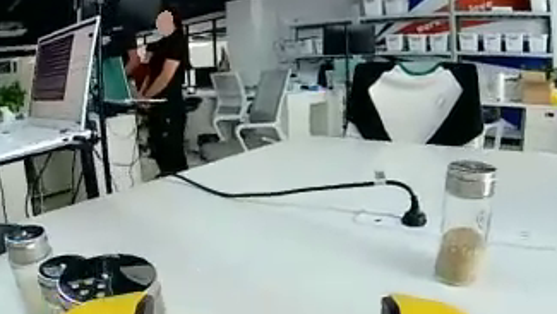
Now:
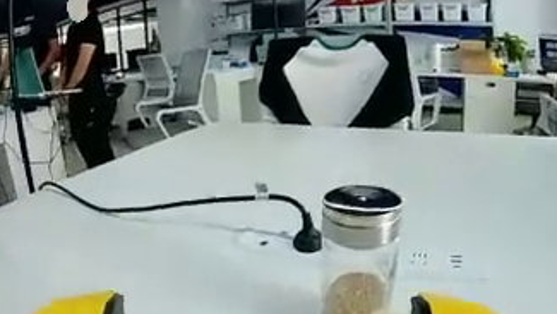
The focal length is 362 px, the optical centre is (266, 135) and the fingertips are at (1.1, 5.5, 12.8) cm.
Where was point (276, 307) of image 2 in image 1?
[397, 262]
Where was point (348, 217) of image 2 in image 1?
[466, 173]
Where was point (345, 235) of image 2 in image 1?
[463, 188]
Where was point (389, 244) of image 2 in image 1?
[488, 199]
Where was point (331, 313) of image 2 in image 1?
[445, 256]
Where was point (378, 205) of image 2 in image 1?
[486, 170]
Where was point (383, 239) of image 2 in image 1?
[485, 191]
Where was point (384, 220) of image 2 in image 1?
[487, 177]
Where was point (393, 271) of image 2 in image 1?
[487, 231]
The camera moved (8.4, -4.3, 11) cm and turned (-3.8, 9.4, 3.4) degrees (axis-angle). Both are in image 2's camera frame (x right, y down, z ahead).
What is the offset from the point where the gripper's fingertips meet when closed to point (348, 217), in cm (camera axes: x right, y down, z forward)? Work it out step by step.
In image 1: (466, 173)
Lens distortion: significant, but it mostly cancels in the depth
Corrected for the turn = (466, 173) rotated by (3.8, -9.4, -3.4) degrees = (395, 138)
Parallax in y = 138 - 217 = -79 px
Pixels from centre = 138 - 135 = 3 px
Depth = (focal length × move down - pixels from centre × move ahead) / parallax = (362 × (-4.3) - 3 × 11) / (-79) = (-1556.6 - 33) / (-79) = -1589.6 / (-79) = 20.1 cm
Right of the camera ≈ 4.7 cm
Down from the camera ≈ 4.7 cm
Offset = (right, down, depth) - fingertips = (4.7, 4.7, 20.1) - (1.1, 5.5, 12.8) = (3.6, -0.8, 7.3) cm
Between the fingers? no
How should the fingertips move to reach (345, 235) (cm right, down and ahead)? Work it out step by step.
In image 1: (463, 188)
Lens distortion: significant, but it mostly cancels in the depth
Corrected for the turn = (463, 188) rotated by (3.8, -9.4, -3.4) degrees = (393, 152)
Parallax in y = 152 - 235 = -83 px
Pixels from centre = 152 - 135 = 17 px
Depth = (focal length × move down - pixels from centre × move ahead) / parallax = (362 × (-4.3) - 17 × 11) / (-83) = (-1556.6 - 187) / (-83) = -1743.6 / (-83) = 21.0 cm
Right of the camera ≈ 4.8 cm
Down from the camera ≈ 6.1 cm
Offset = (right, down, depth) - fingertips = (4.8, 6.1, 21.0) - (1.1, 5.5, 12.8) = (3.7, 0.6, 8.2) cm
Between the fingers? no
